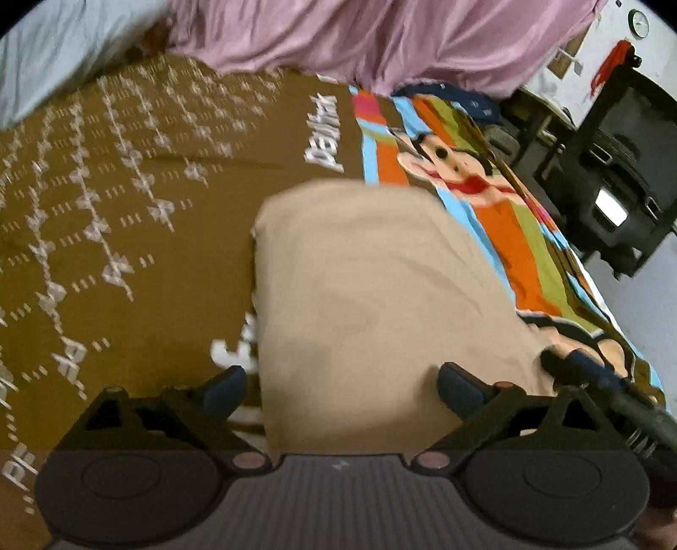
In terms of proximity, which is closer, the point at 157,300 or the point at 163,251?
the point at 157,300

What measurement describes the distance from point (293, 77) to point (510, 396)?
975mm

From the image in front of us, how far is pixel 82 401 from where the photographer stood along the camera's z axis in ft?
0.51

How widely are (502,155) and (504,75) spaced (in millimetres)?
462

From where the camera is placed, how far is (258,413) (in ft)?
0.67

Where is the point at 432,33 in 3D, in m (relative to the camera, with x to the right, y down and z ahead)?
(0.370, -1.055, 0.901)

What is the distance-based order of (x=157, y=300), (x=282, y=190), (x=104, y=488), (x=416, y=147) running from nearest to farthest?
(x=104, y=488)
(x=157, y=300)
(x=282, y=190)
(x=416, y=147)

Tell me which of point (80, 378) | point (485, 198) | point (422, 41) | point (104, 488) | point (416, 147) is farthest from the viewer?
point (422, 41)

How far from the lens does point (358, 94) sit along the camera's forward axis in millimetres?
835

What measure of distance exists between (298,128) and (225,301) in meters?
0.44

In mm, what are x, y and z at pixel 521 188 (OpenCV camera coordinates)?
(443, -261, 648)

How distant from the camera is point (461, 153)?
2.398 ft

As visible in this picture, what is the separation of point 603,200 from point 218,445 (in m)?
1.08

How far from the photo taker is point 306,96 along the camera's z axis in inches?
27.32

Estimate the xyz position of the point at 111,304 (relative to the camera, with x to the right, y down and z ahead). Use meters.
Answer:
(-0.193, 0.008, 0.215)

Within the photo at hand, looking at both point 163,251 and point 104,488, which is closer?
point 104,488

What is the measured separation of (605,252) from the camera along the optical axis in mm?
745

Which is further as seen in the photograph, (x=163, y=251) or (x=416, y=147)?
(x=416, y=147)

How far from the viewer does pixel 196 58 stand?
25.65 inches

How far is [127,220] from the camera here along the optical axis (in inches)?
10.98

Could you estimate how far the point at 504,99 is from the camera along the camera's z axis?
107.3 centimetres

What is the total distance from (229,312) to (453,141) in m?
0.82

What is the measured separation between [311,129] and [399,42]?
0.81 m
